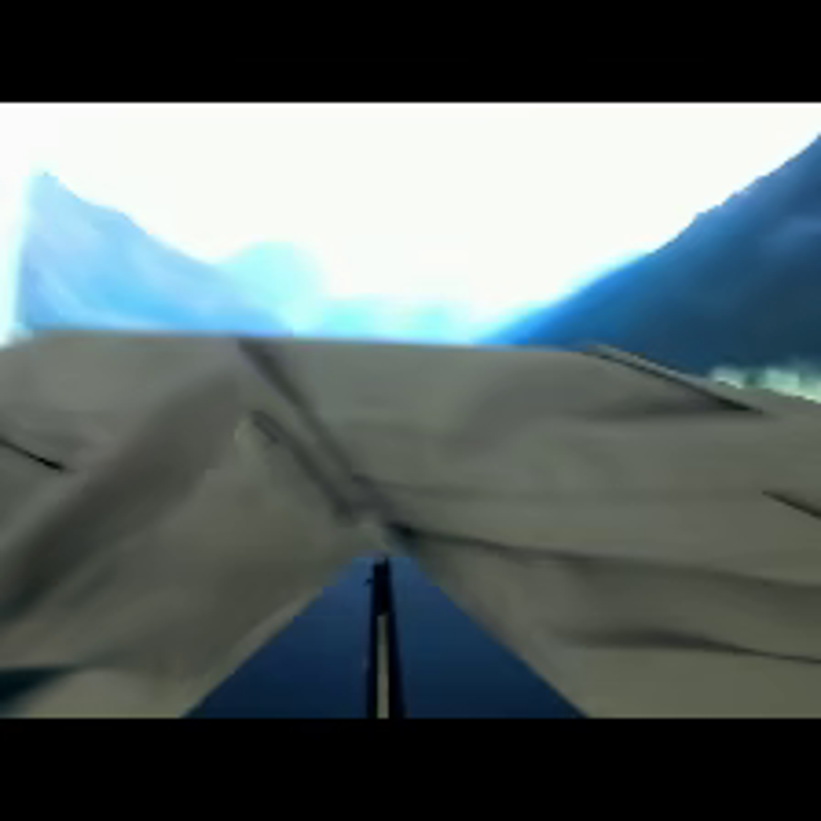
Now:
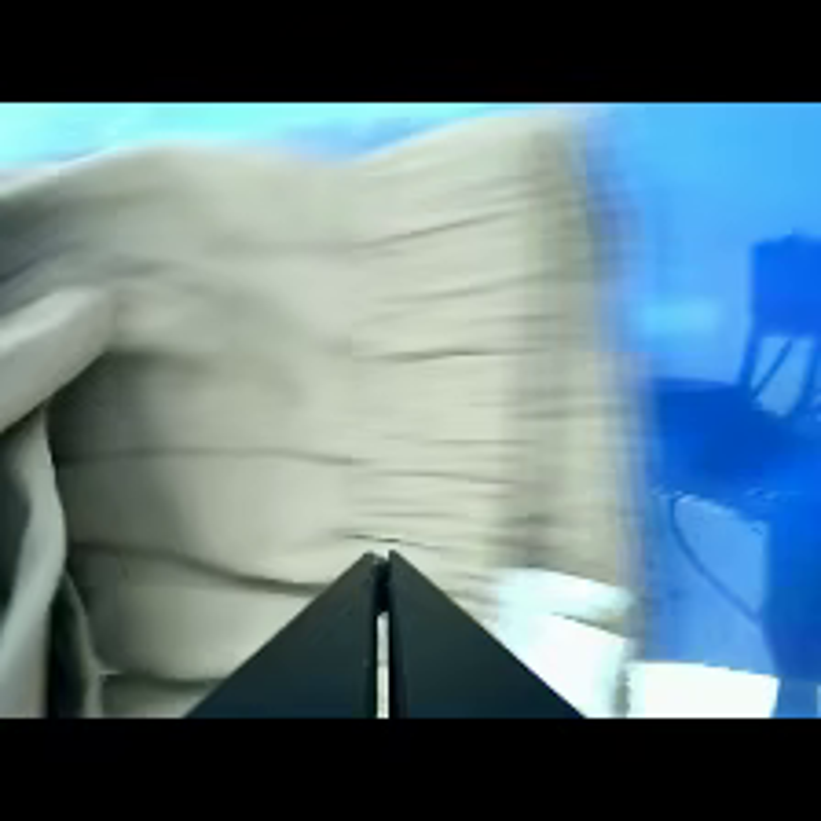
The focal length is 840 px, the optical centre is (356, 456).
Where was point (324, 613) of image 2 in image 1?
on the gripper
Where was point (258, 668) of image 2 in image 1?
on the gripper
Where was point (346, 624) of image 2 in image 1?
on the gripper
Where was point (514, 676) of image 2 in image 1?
on the gripper
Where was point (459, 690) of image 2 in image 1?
on the gripper
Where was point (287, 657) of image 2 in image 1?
on the gripper
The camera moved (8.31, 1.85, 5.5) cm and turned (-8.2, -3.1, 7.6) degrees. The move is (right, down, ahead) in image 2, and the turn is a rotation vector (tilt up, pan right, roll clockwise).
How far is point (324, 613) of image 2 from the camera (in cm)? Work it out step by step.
In image 1: it moves with the camera, so can't triangulate
Depth ≈ 13.4 cm
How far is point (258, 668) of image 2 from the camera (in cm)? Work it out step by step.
In image 1: it moves with the camera, so can't triangulate
Depth ≈ 11.4 cm
